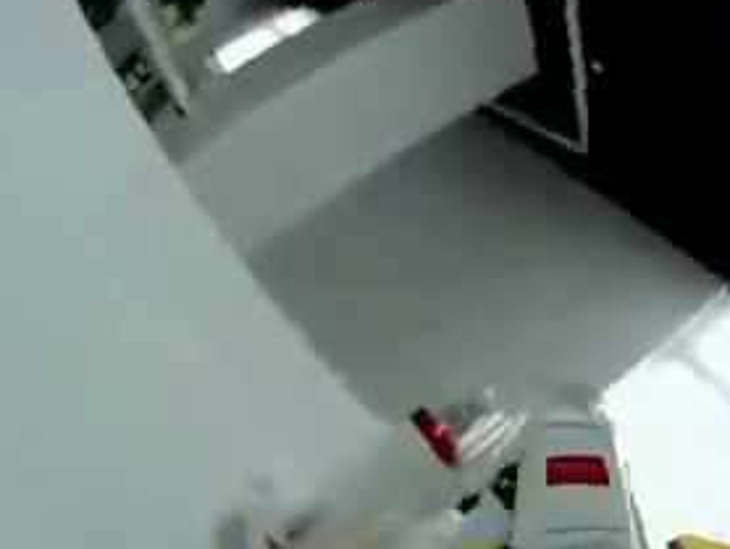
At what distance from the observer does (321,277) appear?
12.114 feet

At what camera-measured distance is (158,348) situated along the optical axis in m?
0.381

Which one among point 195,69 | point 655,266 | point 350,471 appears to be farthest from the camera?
point 195,69

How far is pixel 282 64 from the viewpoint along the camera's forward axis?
9.372 feet

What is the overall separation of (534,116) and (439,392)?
205.0 cm

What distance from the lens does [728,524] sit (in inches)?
72.17

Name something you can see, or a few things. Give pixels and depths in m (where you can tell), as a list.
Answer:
- white counter [361, 61]: 2.737 m
- clear organiser [324, 534]
- white bottle [576, 534]: 0.095 m

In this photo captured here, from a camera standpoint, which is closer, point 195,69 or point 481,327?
point 481,327

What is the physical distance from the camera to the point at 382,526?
0.313 m

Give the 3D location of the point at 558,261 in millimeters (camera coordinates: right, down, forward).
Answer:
(1098, -77, 3050)

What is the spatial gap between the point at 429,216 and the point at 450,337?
3.246 feet

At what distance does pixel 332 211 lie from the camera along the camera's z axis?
409.6 cm

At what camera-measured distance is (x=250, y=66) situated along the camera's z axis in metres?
2.985

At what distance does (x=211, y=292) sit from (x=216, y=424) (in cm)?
28.6

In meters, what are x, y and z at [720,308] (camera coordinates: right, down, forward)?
(1.818, 0.178, 2.454)

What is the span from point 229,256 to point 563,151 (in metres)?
3.142

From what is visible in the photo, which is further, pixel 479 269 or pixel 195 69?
pixel 195 69

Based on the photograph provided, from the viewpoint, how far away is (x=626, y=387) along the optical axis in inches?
95.40
